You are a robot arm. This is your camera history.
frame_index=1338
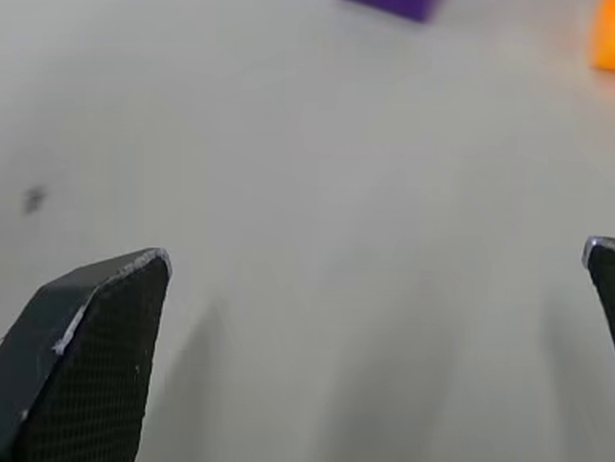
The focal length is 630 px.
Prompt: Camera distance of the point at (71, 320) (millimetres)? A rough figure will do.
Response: 69

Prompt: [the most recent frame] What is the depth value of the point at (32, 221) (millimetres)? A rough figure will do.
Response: 142

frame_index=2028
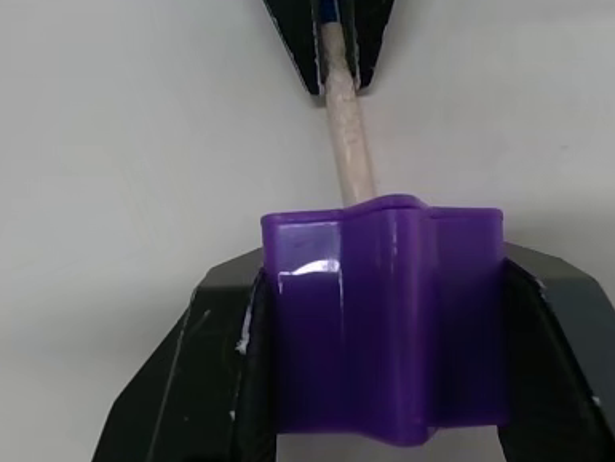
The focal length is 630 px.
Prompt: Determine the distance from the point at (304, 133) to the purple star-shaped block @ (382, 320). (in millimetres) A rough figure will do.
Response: 41

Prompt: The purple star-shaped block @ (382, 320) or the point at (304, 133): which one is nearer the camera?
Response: purple star-shaped block @ (382, 320)

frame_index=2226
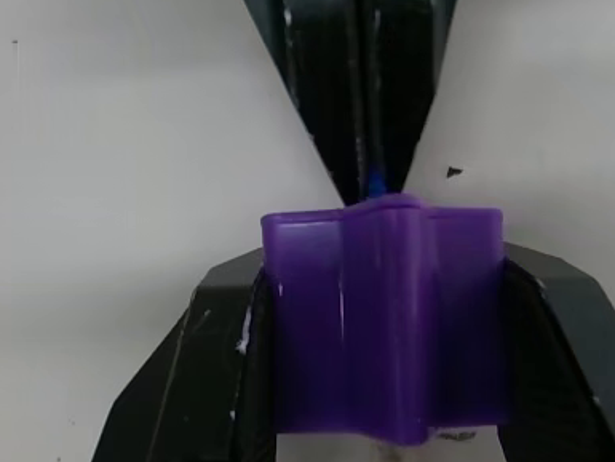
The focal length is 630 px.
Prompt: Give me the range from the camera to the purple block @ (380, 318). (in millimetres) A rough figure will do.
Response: 76

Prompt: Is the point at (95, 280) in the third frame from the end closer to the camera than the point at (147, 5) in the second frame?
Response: Yes

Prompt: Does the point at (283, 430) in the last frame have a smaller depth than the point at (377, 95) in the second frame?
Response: Yes

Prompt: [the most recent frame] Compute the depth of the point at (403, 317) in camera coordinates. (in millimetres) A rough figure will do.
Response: 75

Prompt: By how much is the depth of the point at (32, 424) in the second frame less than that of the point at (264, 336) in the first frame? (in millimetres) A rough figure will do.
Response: 28

